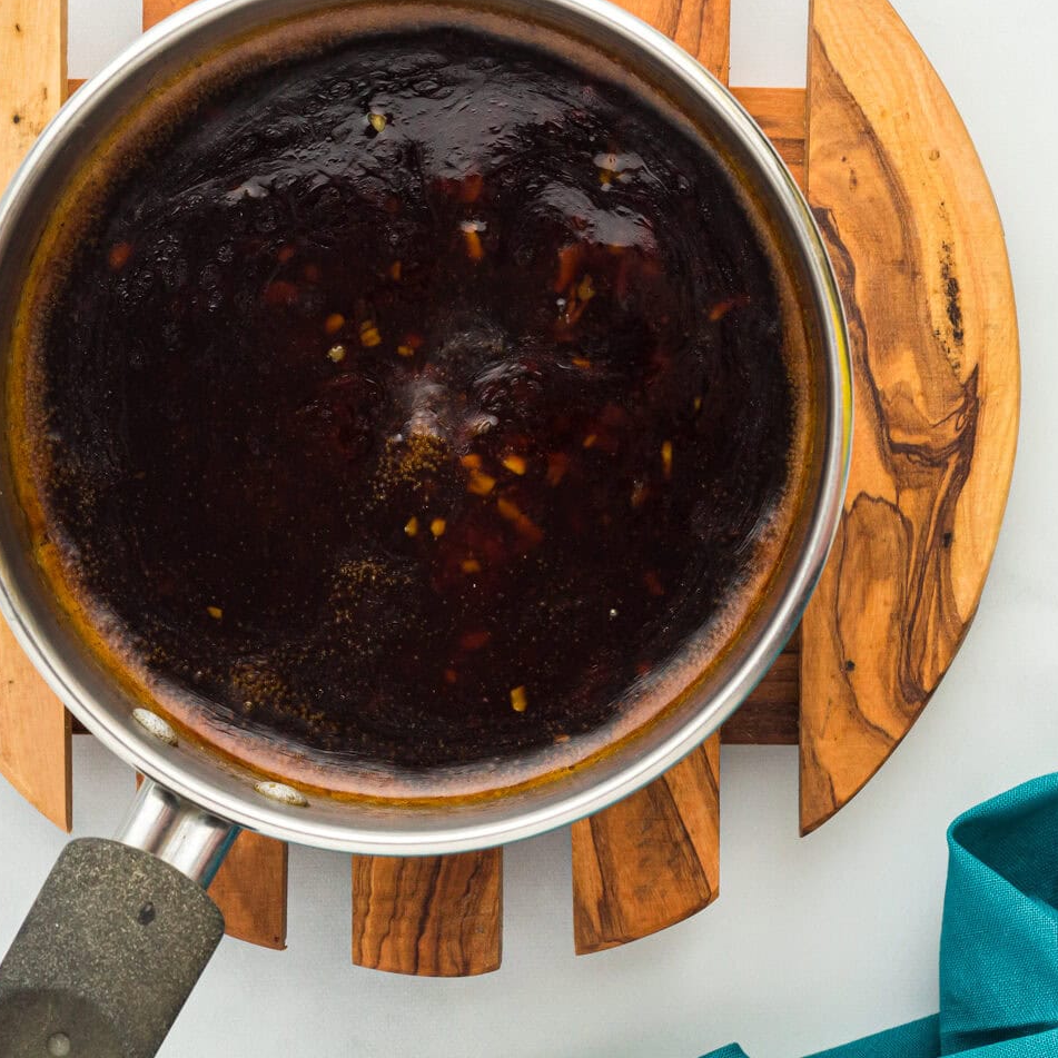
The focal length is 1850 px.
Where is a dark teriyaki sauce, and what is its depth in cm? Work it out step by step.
Pixel: (414, 396)
Endpoints: (30, 474), (787, 318)
Size in the image = √((787 − 30)² + (474 − 318)²) = 773 px
Physical size ≈ 13.5 cm
Distance = focal length × physical size / size in the image = 1850 × 13.5 / 773 = 32.3 cm
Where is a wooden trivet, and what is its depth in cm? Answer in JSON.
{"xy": [827, 141], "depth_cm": 35.4}
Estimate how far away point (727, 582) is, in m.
0.326
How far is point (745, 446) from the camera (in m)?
0.321
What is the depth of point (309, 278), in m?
0.320
